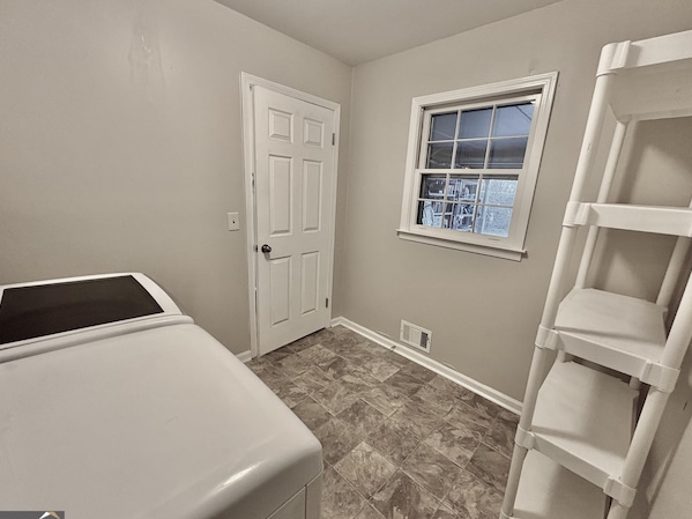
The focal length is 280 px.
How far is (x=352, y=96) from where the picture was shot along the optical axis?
8.09 feet

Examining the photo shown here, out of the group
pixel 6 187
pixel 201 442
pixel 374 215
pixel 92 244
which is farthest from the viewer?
pixel 374 215

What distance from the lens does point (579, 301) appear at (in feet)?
4.10

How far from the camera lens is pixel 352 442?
157 cm

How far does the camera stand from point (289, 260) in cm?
236

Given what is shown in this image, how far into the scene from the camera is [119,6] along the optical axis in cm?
139

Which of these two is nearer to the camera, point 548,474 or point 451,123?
point 548,474

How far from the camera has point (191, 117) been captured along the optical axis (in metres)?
1.69

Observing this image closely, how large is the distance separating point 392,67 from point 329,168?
0.88m

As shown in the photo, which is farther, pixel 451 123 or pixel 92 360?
pixel 451 123

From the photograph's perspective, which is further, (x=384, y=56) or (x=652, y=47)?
(x=384, y=56)

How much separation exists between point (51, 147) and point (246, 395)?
5.12 ft

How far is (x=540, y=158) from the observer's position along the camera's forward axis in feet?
5.20

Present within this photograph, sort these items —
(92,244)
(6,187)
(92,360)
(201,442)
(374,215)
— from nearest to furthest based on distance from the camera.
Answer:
(201,442), (92,360), (6,187), (92,244), (374,215)

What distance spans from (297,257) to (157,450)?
6.42 ft

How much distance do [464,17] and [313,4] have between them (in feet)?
2.86

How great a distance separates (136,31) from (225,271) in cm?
137

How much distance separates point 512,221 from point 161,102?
2.15 meters

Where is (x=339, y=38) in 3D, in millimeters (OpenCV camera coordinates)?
(-45, -1527, 1976)

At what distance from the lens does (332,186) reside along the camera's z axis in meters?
2.50

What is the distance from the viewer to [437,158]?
2.12 m

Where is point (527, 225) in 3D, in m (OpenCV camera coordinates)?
(1.08, -0.20, 1.67)

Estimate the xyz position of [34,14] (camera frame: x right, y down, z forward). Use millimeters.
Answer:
(-1304, -1025, 1221)
